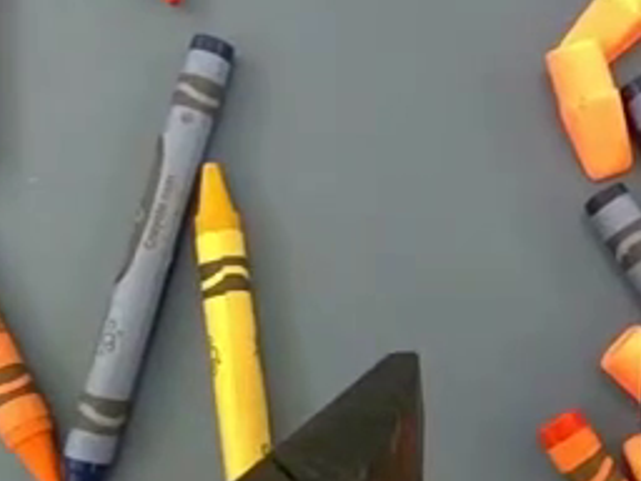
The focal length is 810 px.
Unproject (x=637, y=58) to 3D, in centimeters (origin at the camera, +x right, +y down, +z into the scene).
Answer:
(6.0, -3.4, 14.6)

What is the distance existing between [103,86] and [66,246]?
33 mm

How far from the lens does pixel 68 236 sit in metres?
0.17

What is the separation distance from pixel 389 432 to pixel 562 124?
3.44 inches

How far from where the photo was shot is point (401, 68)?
157mm

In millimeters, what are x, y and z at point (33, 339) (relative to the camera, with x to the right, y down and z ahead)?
(-53, 19, 162)

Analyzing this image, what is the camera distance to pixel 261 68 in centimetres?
16.3

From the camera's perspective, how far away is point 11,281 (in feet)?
0.54

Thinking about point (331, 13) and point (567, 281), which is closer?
point (567, 281)

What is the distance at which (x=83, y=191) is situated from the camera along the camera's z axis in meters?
0.17

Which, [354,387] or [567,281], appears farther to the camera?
[567,281]

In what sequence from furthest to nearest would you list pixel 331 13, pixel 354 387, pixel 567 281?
pixel 331 13, pixel 567 281, pixel 354 387

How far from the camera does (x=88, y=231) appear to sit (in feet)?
0.54

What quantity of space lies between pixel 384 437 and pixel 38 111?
0.393 feet

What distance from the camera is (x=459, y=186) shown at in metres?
0.15

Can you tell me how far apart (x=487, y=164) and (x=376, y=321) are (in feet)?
0.12

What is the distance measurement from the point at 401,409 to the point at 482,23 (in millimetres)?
93

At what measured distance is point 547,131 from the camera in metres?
0.15

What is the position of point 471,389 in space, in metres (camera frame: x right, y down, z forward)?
(0.027, 0.026, 0.142)

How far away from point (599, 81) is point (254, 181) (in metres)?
0.07

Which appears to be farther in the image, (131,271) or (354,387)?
(131,271)

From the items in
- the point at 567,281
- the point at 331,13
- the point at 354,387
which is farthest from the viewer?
the point at 331,13

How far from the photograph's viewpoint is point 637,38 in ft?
0.47
